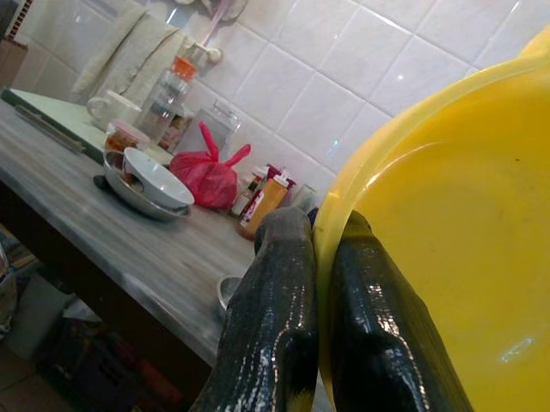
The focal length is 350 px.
farther-by the surface at <125, 93> vs the surface at <302, 268> - 111.2 cm
the surface at <526, 173> depth estimate - 12.4 cm
distance the surface at <526, 173> to the surface at <290, 172> - 97.4 cm
camera-to-surface at <290, 172> distance - 109.4 cm
the surface at <467, 178> depth from viewpoint - 12.3 cm
depth of the surface at <422, 104> - 7.6 cm
the surface at <316, 65> depth - 106.8 cm
d(the surface at <316, 65>, the surface at <125, 93>) - 64.6 cm
